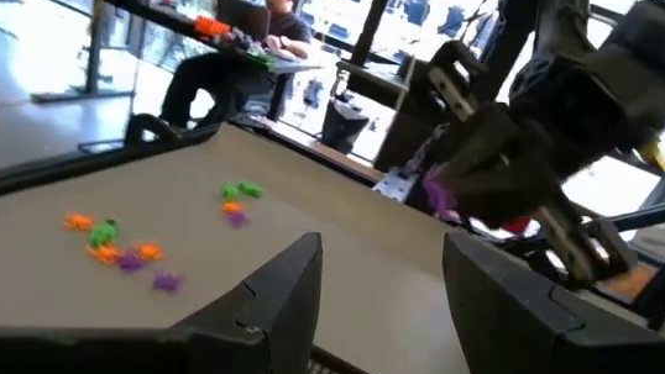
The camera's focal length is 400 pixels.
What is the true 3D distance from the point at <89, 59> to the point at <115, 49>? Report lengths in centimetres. 47.3 cm
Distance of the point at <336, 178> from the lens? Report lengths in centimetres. 64.7 cm
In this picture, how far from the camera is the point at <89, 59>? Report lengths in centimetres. 253.0 cm
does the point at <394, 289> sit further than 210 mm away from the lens Yes
